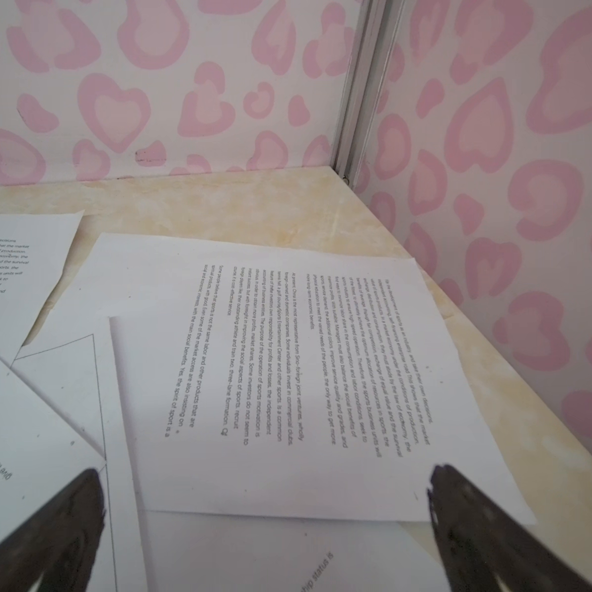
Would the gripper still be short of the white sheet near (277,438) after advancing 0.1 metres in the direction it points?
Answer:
nope
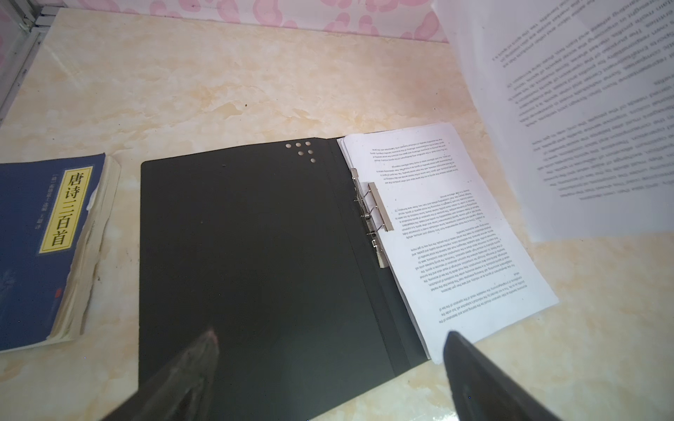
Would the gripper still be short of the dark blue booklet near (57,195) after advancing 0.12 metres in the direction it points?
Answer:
yep
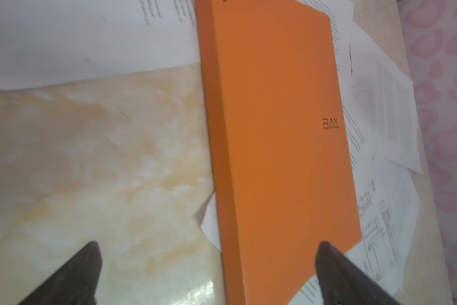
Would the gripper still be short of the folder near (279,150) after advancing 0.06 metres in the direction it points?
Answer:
yep
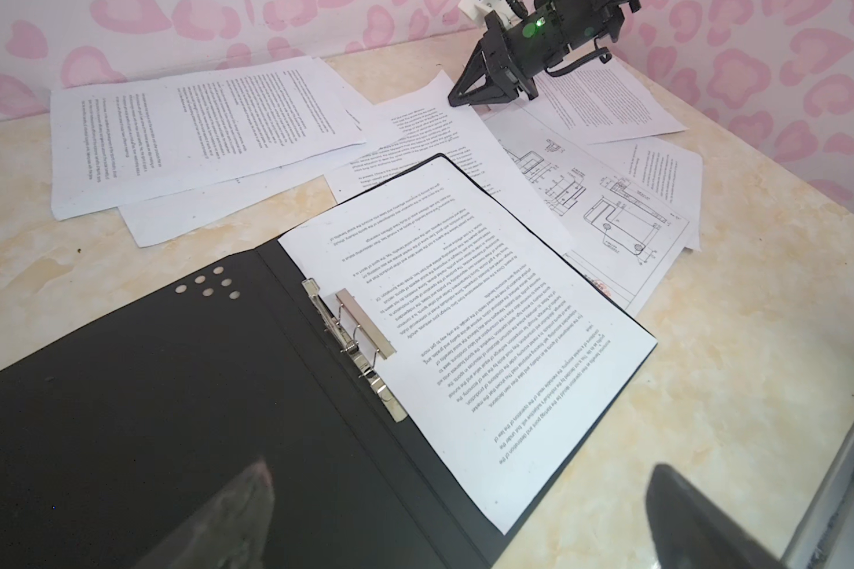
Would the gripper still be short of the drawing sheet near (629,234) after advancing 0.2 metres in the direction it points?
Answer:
yep
